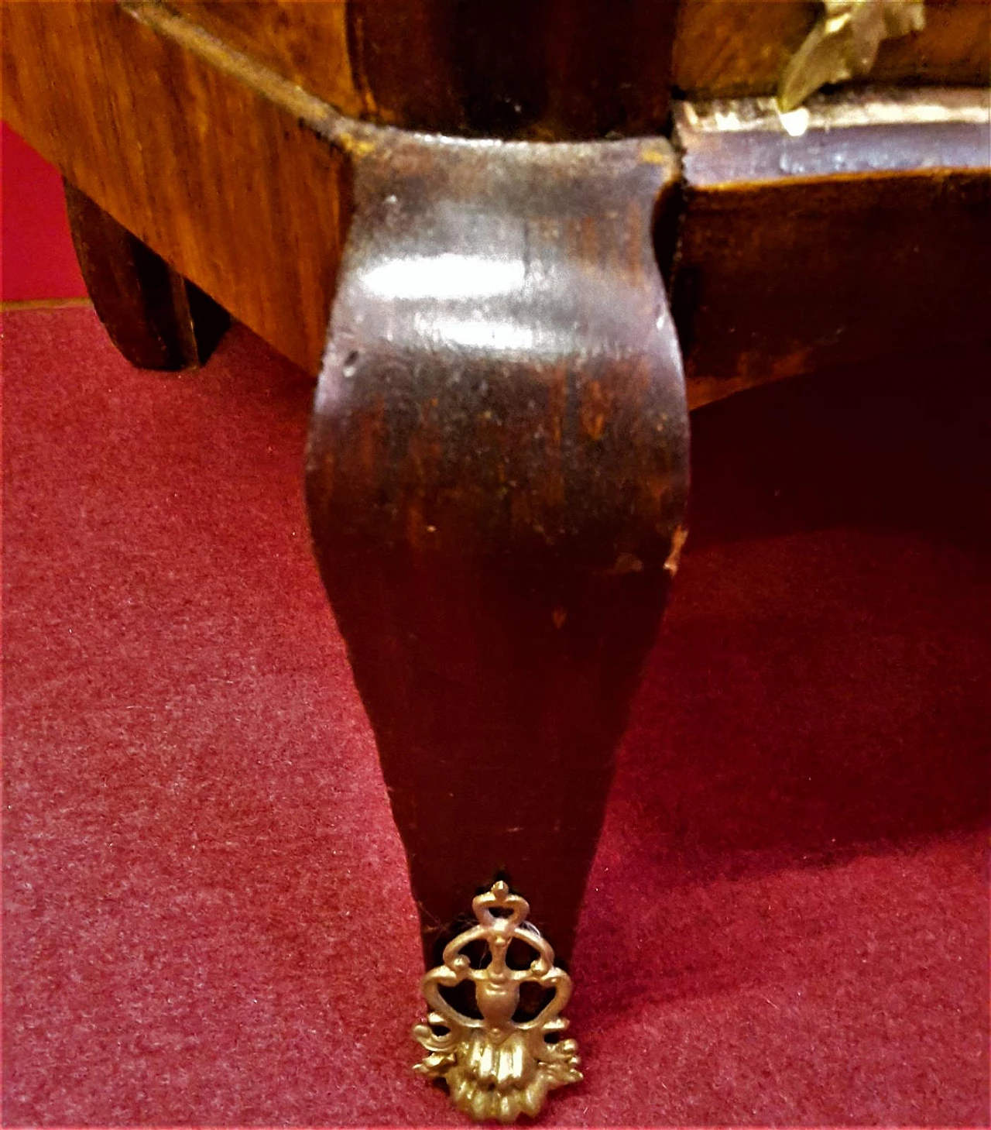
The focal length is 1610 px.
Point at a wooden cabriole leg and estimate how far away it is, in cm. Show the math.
Pixel: (497, 497)
Edges: (504, 145), (524, 1107)
Size in pixels = √((524 - 504)² + (1107 - 145)²) = 962 px
Real size ≈ 21.4 cm
Depth = focal length · real size / size in pixels = 1610 · 21.4 / 962 = 35.8 cm
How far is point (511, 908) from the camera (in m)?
0.465
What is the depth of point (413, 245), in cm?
35.5
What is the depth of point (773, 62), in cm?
36.8
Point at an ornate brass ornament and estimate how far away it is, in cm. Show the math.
Pixel: (498, 1040)
Edges: (496, 884), (501, 1121)
Size in pixels = √((501 - 496)² + (1121 - 884)²) = 237 px
Real size ≈ 7.2 cm
Depth = focal length · real size / size in pixels = 1610 · 7.2 / 237 = 48.9 cm
